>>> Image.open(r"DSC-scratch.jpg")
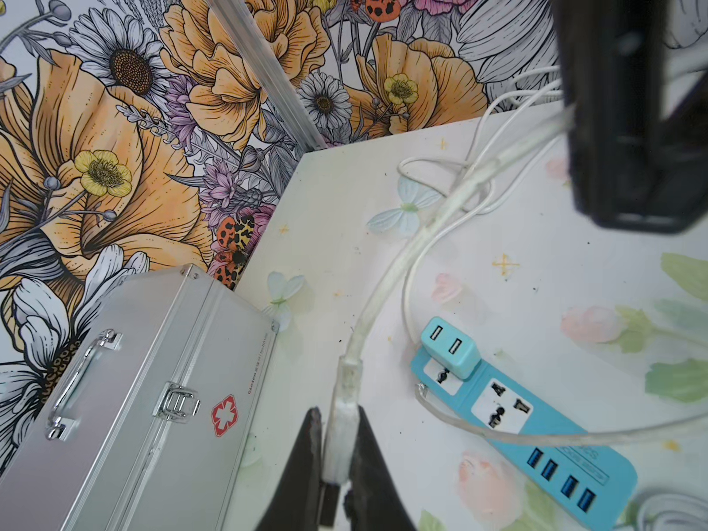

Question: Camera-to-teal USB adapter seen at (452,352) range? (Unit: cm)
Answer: about 24.7 cm

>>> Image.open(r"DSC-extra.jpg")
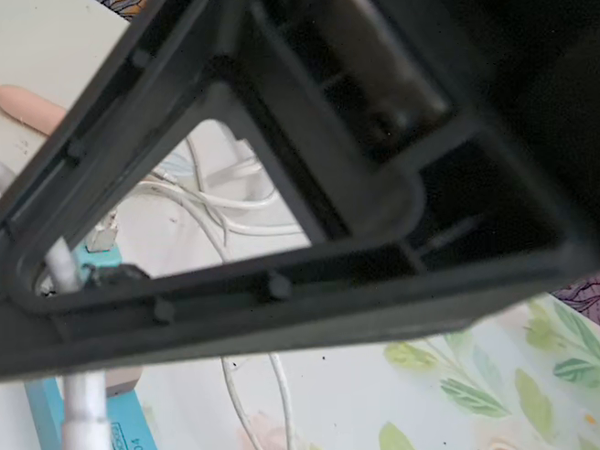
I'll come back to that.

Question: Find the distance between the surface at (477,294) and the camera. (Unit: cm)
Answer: about 8.4 cm

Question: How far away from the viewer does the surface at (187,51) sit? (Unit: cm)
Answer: about 9.4 cm

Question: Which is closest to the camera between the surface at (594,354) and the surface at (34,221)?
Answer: the surface at (34,221)

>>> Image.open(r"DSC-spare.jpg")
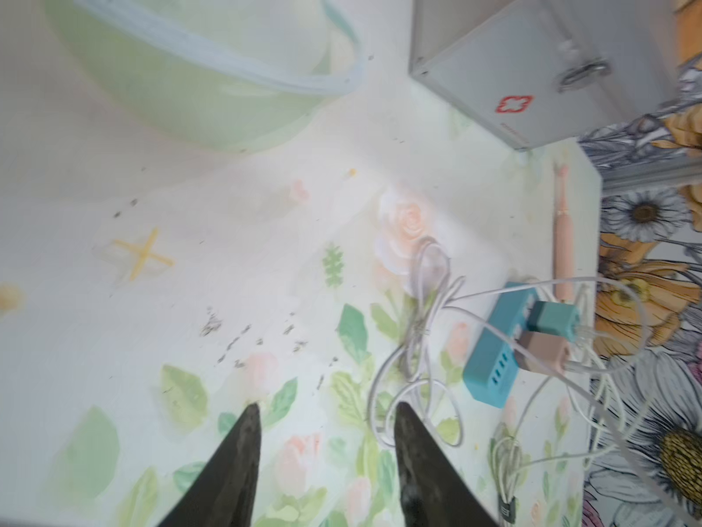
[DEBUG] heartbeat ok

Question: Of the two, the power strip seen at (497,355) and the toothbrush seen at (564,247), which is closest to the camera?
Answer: the power strip

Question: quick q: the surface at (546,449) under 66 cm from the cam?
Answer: yes

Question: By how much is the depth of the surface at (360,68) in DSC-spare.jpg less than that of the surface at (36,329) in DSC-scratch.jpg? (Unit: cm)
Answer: 4.9 cm

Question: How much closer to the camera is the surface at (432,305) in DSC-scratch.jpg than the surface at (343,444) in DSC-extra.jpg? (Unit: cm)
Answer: 5.5 cm

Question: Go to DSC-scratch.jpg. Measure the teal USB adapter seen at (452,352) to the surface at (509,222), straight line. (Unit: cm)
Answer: about 19.8 cm

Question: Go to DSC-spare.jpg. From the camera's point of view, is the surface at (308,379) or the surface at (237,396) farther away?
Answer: the surface at (308,379)

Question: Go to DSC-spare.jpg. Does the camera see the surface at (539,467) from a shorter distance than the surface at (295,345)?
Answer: no

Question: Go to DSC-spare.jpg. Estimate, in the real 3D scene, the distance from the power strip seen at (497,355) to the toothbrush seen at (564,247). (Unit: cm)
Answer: about 28.5 cm

